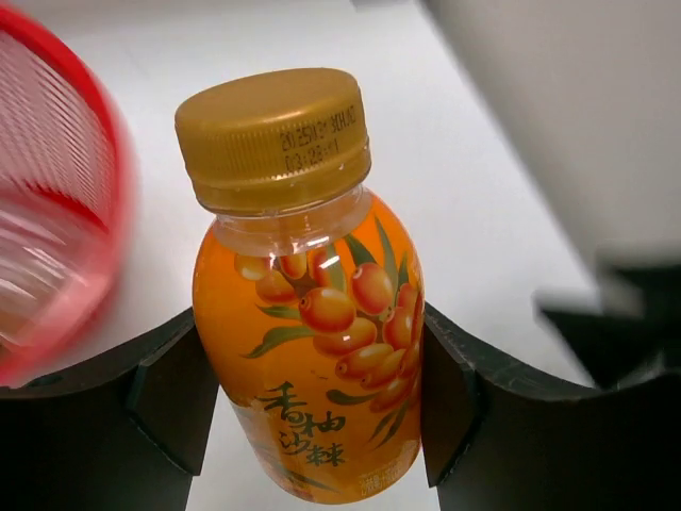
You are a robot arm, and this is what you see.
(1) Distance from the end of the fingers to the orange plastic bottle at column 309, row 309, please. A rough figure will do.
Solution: approx 7 centimetres
